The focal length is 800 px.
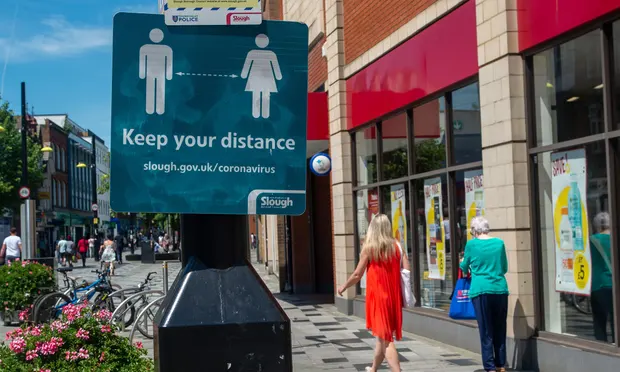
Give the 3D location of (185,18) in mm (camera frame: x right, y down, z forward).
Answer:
(-417, -561, 2691)

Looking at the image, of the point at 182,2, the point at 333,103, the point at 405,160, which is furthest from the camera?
the point at 333,103

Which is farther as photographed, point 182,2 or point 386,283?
point 386,283

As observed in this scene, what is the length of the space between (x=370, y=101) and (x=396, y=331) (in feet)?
20.4

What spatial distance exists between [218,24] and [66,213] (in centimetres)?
7595

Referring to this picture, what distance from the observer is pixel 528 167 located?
8.43 m

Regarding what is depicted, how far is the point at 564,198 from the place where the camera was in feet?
26.0

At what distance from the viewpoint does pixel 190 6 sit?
268cm

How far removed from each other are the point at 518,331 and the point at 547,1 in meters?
3.40

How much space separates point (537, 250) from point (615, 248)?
1397 mm

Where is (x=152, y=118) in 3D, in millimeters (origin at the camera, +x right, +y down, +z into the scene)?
(-523, -224, 2668)

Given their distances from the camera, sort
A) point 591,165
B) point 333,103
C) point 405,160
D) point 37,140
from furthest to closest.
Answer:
point 37,140, point 333,103, point 405,160, point 591,165

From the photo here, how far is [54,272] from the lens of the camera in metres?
15.4

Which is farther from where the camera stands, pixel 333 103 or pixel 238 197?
pixel 333 103

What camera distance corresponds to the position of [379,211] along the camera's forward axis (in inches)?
525

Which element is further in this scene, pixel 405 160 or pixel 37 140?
pixel 37 140

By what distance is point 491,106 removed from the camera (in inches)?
350

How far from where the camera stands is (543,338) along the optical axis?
26.8 feet

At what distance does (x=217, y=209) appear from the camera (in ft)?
8.84

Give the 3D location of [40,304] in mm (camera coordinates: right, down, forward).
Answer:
(-4560, 2005, 13586)

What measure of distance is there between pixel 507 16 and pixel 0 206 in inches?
1730

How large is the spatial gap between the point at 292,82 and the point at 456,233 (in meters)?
7.80

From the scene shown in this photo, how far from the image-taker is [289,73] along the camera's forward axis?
2785 millimetres
